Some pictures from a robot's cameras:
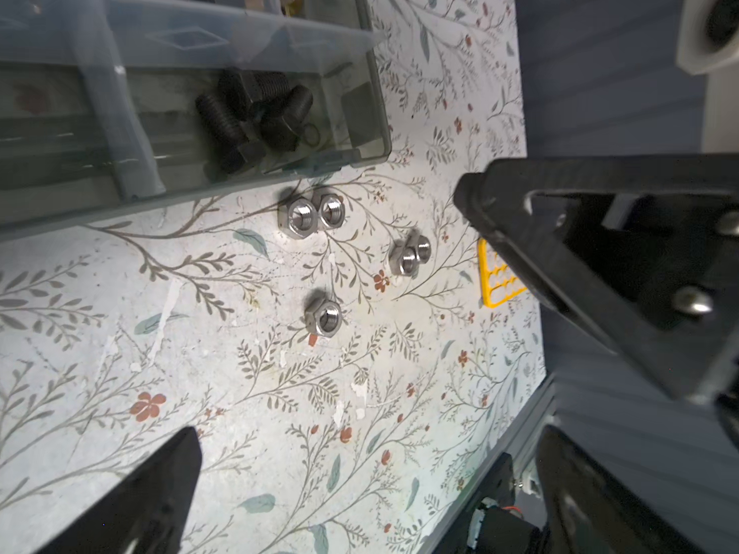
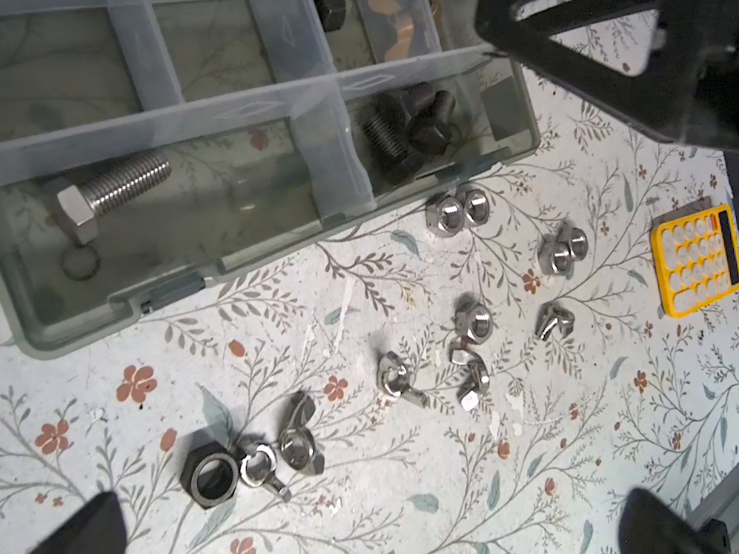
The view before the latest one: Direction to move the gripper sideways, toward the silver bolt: right.
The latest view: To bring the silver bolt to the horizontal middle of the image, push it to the right.
